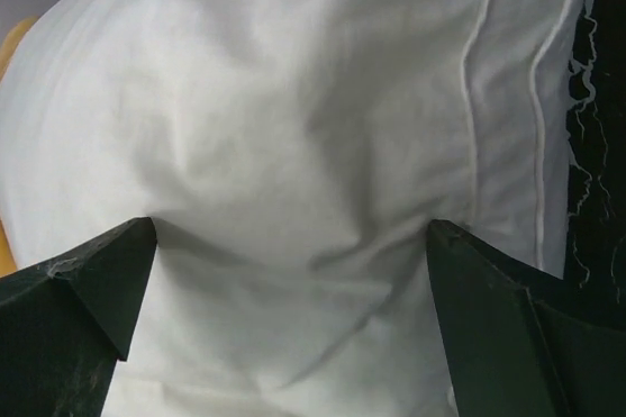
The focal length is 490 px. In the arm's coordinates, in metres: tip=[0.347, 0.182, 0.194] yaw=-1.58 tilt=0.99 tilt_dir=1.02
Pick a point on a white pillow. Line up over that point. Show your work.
White pillow: pixel (287, 92)
Where the gripper would land: (287, 229)
Offset right in the image ≈ 0.006 m
Offset up in the image ≈ 0.044 m
Image right, in the arm's axes = (cos(yaw), sin(yaw)) = (cos(-1.58), sin(-1.58)) = (-0.009, -1.000)
Image up, in the arm's axes = (-sin(yaw), cos(yaw)) = (1.000, -0.009)
Move = offset right · image right + offset up · image up = 0.006 · (-0.009, -1.000) + 0.044 · (1.000, -0.009) = (0.044, -0.006) m
Goal = tip + move = (0.347, 0.182) + (0.044, -0.006) = (0.391, 0.176) m
Distance to move = √(0.044² + (-0.006)²) = 0.044 m
Lined up to begin with (within 0.02 m)? 0.044 ≥ 0.02, so no
